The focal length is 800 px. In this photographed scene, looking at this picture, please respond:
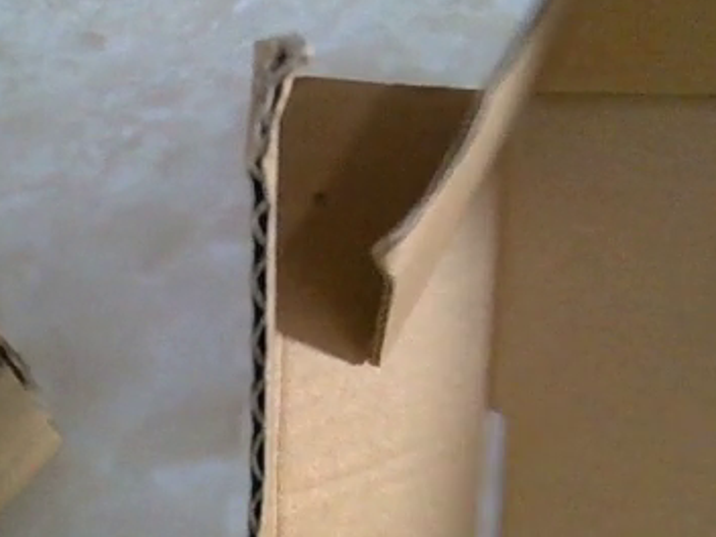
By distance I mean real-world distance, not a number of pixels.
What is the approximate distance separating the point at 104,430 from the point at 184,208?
93 millimetres

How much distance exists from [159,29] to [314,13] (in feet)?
0.23

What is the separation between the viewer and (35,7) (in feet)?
1.24

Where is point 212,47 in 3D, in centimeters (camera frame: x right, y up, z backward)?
(-6.5, 9.8, -35.4)

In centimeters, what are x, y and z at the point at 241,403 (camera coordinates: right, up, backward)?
(-3.7, -4.2, -24.6)

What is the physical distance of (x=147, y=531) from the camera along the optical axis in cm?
22.1

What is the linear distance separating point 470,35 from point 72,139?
0.17 meters

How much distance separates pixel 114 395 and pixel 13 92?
167 mm

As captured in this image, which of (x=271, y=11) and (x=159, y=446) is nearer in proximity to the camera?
(x=159, y=446)

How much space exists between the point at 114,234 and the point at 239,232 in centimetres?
4.6

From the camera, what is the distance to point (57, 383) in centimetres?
25.1

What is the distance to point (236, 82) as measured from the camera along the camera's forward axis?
33.8 centimetres

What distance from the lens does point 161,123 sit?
1.066 ft

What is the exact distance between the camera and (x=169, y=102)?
1.092 ft

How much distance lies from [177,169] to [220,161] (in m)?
0.02

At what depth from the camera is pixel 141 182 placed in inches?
12.01

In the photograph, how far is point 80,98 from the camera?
0.34 metres

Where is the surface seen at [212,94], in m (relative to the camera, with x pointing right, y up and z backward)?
(-0.061, 0.073, -0.334)

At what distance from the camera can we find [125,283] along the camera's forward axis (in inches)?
10.82
